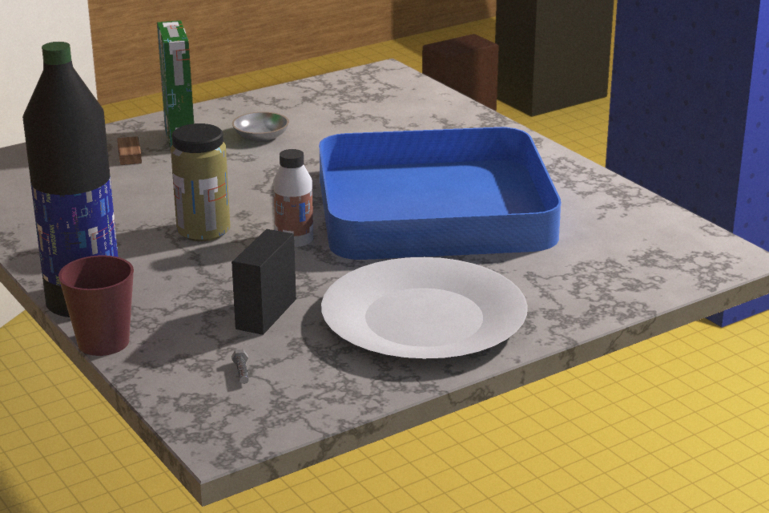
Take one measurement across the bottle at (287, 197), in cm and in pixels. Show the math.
Physical size ≈ 4.6 cm
Edges: (274, 198), (312, 197)
Size in the image = √((312 - 274)² + (198 - 197)²) = 38 px
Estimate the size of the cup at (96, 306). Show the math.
Physical size ≈ 11.1 cm
Edges: (96, 256), (96, 355)
Size in the image = 355 - 256 = 99 px
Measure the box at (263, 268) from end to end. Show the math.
Physical size ≈ 11.4 cm
Edges: (262, 232), (265, 332)
Size in the image = √((265 - 262)² + (332 - 232)²) = 100 px
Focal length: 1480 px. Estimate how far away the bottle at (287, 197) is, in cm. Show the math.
Distance = focal length · physical size / size in the image = 1480 · 4.6 / 38 = 179.2 cm
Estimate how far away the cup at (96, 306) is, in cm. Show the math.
Distance = focal length · physical size / size in the image = 1480 · 11.1 / 99 = 165.9 cm
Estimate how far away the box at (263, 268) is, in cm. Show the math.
Distance = focal length · physical size / size in the image = 1480 · 11.4 / 100 = 168.7 cm
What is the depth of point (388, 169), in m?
2.053
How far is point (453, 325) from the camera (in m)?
1.668
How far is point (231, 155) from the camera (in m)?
2.107
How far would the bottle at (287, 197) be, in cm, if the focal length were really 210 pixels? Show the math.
Distance = focal length · physical size / size in the image = 210 · 4.6 / 38 = 25.4 cm
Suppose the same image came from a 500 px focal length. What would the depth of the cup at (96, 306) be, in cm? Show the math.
Distance = focal length · physical size / size in the image = 500 · 11.1 / 99 = 56.1 cm
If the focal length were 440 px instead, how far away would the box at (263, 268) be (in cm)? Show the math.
Distance = focal length · physical size / size in the image = 440 · 11.4 / 100 = 50.2 cm
